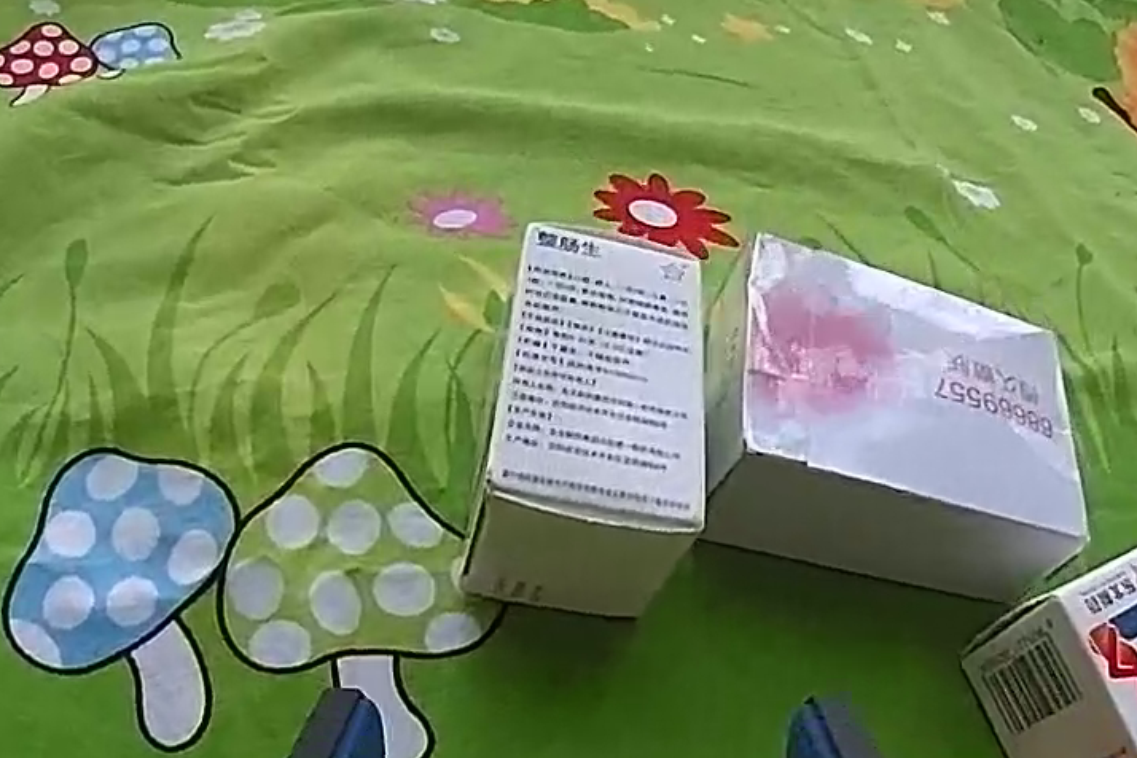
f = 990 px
(1) Let's figure out how wide the white medicine box at 593,470 is. Measure in centimetres.
Solution: 3.8 cm
(2) What is the real-world size of the white medicine box at 593,470 at its longest (centimetres)?
Solution: 7.7 cm
(3) The white medicine box at 593,470 or the green cartoon sheet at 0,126, which one's closer?
Solution: the white medicine box
(4) If I'm looking through this camera, how far away is the white carton at 1096,679 (centimetres)?
Solution: 17.8 cm
